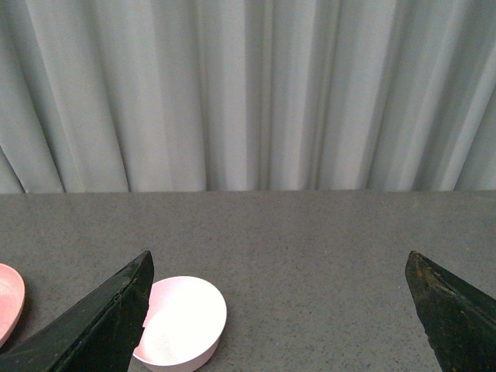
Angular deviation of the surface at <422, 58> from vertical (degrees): 2
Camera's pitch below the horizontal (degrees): 30
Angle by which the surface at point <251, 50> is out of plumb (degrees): 0
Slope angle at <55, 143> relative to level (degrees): 90
